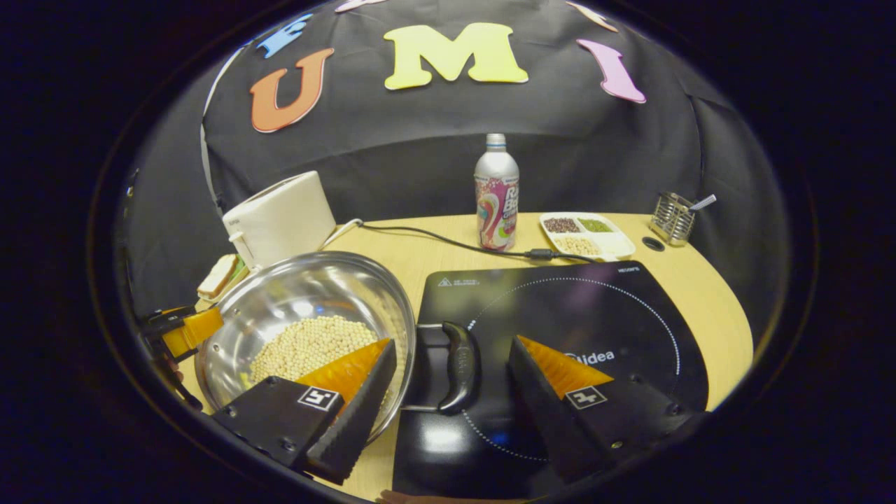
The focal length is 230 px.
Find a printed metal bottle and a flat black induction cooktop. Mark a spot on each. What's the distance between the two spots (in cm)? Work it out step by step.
Printed metal bottle: at (497, 192), depth ≈ 29.2 cm
Flat black induction cooktop: at (560, 307), depth ≈ 18.1 cm
Offset across the image ≈ 15.5 cm
Depth offset = 29.2 - 18.1 = 11.1 cm
Total distance = √(offset across the image² + depth offset²) = √(15.5² + 11.1²) = 19.1 cm
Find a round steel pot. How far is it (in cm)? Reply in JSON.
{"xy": [307, 307], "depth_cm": 23.2}
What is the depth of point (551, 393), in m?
0.074
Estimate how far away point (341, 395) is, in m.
0.074
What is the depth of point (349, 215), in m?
0.597
